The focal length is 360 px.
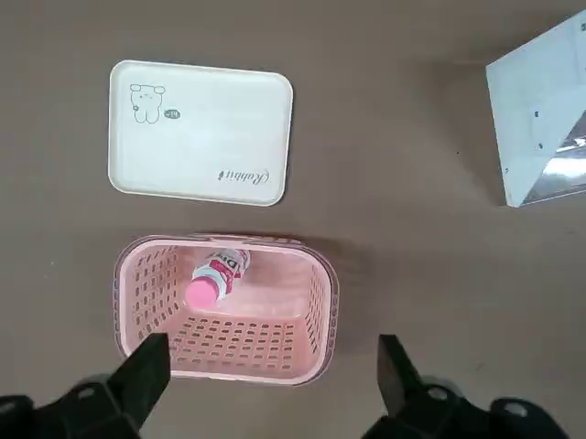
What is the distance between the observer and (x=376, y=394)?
670 millimetres

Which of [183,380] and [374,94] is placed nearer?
[374,94]

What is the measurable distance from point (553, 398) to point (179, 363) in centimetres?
67.9

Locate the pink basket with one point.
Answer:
[316, 315]

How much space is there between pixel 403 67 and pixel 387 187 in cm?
20.0

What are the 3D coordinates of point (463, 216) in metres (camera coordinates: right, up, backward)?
(0.295, 0.014, -0.616)

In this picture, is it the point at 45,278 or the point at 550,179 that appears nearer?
the point at 550,179

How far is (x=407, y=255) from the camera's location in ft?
2.064

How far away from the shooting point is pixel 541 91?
466mm

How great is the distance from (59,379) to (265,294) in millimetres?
442

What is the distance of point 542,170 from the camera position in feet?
1.601

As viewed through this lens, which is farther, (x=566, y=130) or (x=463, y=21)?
(x=463, y=21)

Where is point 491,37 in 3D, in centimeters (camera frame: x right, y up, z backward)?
(32.0, 30.4, -57.3)

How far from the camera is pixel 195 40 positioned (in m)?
0.585

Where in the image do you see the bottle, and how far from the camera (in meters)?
[213,276], 0.455 meters

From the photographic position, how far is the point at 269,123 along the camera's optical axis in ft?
1.967

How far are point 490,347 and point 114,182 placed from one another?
0.742 m

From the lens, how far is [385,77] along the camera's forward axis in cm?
58.6

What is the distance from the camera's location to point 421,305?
0.642 m
